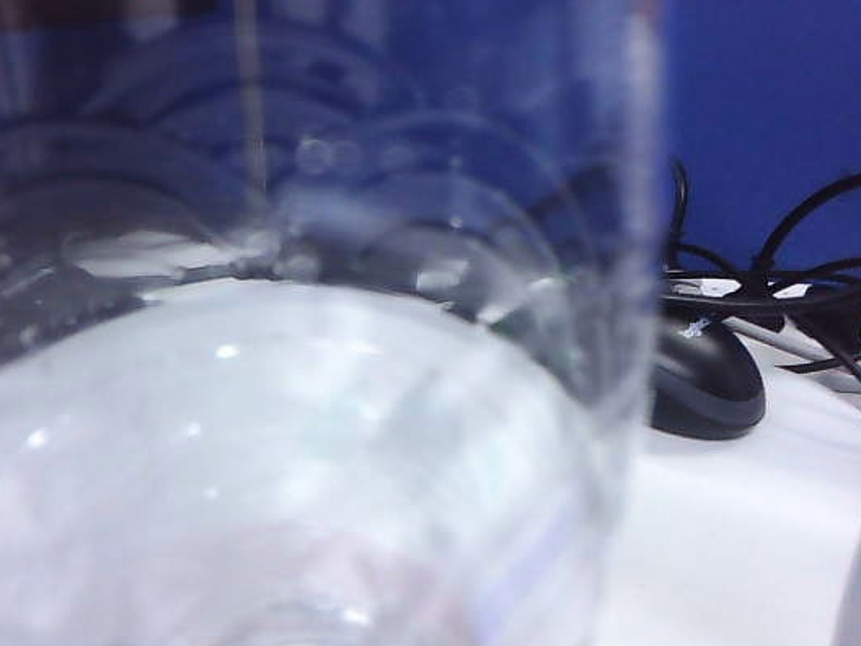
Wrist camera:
Operator: I'm about to grab the black mouse near (x=710, y=397). How wide is it?
Robot: roughly 40 millimeters
Operator: How far does the camera sit from the black mouse near (x=710, y=397)?
Robot: The black mouse near (x=710, y=397) sits about 264 millimeters away.
